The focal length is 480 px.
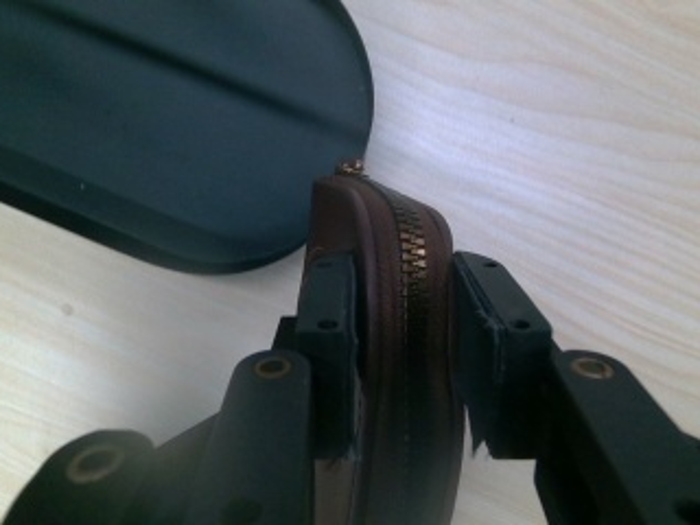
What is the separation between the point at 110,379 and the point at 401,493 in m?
0.209

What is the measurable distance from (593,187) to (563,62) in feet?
0.211

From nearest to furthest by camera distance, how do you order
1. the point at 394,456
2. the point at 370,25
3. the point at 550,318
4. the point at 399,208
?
the point at 394,456
the point at 399,208
the point at 370,25
the point at 550,318

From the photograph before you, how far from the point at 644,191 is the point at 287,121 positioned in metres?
0.186

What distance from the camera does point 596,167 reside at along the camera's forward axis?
0.239 m

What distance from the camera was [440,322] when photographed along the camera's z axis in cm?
11.3

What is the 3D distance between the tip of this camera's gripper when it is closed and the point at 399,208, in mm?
33

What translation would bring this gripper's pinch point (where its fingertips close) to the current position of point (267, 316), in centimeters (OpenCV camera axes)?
(-5.5, 2.2, 14.2)

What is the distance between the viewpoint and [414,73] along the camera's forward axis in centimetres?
23.4

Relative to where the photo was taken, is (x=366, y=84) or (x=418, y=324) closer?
(x=418, y=324)

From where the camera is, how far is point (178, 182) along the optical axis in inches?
9.57

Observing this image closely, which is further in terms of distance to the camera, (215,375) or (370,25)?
(215,375)

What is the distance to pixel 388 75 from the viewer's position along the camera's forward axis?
0.235 meters

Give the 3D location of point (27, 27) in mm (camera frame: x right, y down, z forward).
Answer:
(-157, -115, 234)

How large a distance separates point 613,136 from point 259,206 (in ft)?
0.602

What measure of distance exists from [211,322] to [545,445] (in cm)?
20.9

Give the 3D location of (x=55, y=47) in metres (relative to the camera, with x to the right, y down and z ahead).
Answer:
(-0.144, -0.106, 0.235)

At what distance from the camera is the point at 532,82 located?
23.4cm

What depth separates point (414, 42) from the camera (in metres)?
0.232

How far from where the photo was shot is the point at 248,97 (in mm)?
235

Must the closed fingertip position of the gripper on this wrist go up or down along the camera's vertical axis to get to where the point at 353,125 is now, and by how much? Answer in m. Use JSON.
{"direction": "up", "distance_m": 0.074}

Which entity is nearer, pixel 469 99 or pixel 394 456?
pixel 394 456

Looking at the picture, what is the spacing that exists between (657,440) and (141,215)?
0.243 m

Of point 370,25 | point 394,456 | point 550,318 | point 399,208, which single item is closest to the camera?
point 394,456

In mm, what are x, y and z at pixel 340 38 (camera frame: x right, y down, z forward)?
(-5, -109, 229)

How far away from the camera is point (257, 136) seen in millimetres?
238

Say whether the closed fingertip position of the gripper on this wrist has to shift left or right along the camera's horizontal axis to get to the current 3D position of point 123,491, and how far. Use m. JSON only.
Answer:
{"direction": "left", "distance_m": 0.037}
